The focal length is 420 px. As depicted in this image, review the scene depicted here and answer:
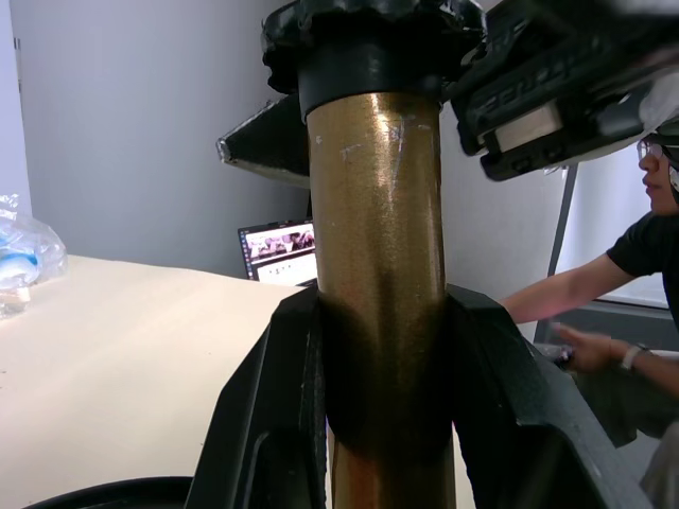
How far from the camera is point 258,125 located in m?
0.10

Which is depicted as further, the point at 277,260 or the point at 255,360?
the point at 277,260

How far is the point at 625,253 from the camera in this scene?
2.720 ft

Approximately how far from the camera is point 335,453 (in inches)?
3.29

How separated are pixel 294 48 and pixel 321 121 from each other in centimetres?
1.4

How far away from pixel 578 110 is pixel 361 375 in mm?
94

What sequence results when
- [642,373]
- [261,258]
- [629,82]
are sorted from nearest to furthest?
1. [629,82]
2. [642,373]
3. [261,258]

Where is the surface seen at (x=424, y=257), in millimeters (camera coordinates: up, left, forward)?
(-1, -15, 76)

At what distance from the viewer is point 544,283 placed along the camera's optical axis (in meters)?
0.93

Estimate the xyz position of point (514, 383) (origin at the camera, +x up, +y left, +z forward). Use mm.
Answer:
(-19, -25, 60)

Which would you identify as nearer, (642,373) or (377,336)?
(377,336)

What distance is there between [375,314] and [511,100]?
7.9 cm

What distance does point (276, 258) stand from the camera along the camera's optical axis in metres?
1.13

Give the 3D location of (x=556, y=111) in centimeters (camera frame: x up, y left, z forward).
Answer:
(3.9, -6.0, 11.5)

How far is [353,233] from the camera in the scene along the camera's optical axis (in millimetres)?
76

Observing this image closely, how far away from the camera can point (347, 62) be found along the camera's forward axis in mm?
72

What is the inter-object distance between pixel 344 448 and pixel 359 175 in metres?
0.05

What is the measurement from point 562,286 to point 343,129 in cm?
96.0

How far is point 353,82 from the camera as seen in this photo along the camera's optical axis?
0.07 metres

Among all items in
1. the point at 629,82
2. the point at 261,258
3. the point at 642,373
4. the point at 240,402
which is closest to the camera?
the point at 240,402

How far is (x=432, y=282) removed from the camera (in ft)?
0.25

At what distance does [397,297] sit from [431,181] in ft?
0.07

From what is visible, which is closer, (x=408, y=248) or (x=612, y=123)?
(x=408, y=248)
